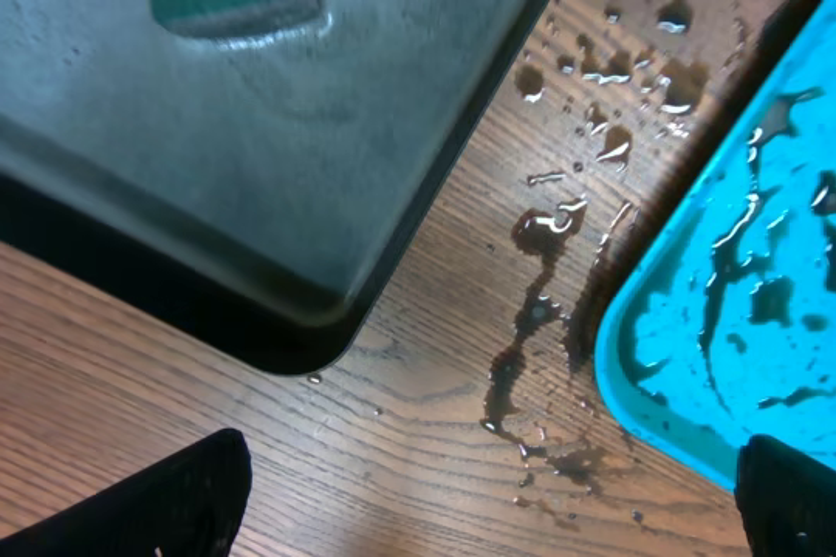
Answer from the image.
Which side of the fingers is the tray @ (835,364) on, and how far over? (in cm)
Around 16.2 centimetres right.
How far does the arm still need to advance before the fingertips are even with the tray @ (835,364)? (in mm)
124 millimetres or so.
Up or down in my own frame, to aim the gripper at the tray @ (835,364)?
Move down.
